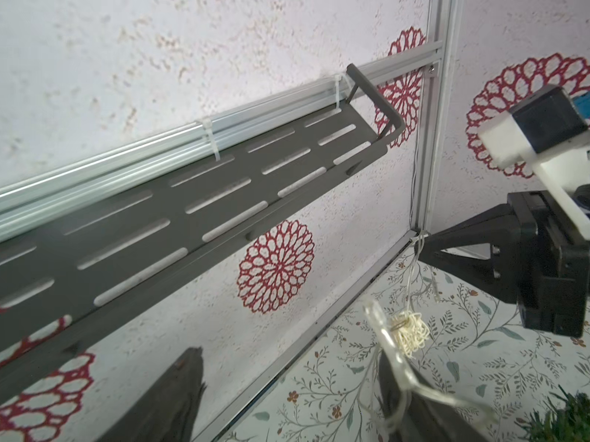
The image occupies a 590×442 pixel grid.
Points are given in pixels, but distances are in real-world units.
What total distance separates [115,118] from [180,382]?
0.230 meters

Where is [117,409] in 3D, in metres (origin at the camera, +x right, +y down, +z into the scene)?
(-0.232, 0.231, 0.327)

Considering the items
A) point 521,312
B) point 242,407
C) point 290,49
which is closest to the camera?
point 521,312

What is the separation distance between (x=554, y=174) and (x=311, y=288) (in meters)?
0.390

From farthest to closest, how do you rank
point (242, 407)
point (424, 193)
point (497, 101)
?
point (424, 193)
point (497, 101)
point (242, 407)

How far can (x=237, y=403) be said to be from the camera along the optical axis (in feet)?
1.447

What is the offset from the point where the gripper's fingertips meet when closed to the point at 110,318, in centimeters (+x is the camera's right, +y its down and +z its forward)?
(-13.3, 1.7, 8.4)

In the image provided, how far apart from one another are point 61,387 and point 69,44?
1.070 ft

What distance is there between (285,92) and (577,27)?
1.540 feet

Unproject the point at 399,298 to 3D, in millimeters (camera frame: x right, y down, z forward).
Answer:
(222, 156, 527)

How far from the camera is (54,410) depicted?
0.923 feet

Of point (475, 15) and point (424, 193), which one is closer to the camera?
point (475, 15)

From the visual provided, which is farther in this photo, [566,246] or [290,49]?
[290,49]

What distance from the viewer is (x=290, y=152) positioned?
0.923ft

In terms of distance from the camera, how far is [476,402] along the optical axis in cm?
6.5

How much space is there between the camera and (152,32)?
0.705 feet

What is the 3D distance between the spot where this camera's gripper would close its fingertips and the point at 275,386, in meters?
0.421

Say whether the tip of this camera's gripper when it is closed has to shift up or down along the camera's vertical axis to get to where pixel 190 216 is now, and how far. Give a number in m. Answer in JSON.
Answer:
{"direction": "up", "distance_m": 0.053}

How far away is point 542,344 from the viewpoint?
0.406 meters

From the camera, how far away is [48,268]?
0.183 metres

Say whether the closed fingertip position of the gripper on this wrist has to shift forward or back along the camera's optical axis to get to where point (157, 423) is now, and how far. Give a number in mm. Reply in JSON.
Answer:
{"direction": "back", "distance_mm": 25}

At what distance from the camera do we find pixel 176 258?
21.6cm

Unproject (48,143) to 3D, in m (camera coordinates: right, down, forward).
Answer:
(-0.201, -0.059, 0.202)

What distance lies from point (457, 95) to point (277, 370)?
25.22 inches

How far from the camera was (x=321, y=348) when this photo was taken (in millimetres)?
481

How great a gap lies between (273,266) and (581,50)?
57.9 cm

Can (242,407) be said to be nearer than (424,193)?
Yes
